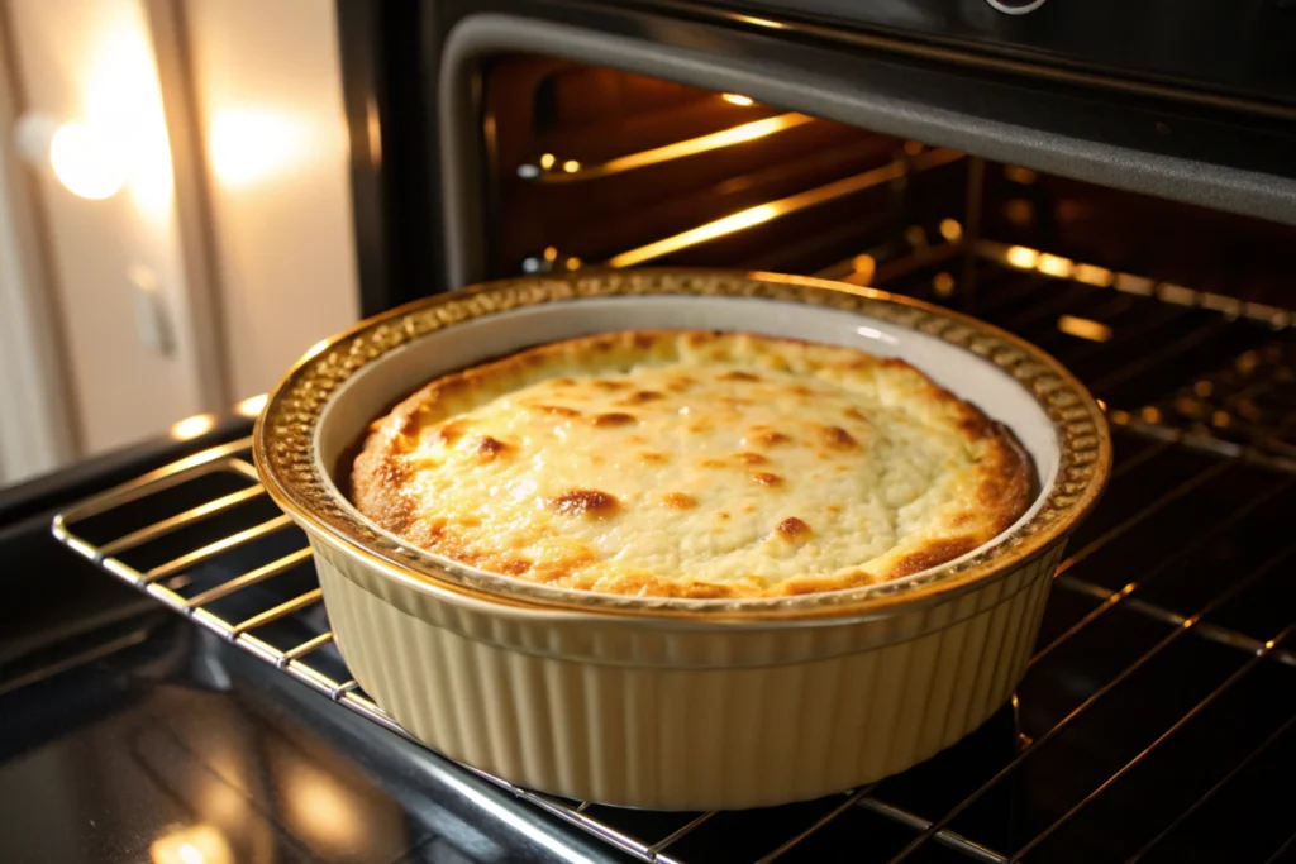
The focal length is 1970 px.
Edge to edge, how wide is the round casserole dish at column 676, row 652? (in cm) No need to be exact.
About 21 cm across.
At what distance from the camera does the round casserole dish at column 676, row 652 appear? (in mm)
About 535 mm.
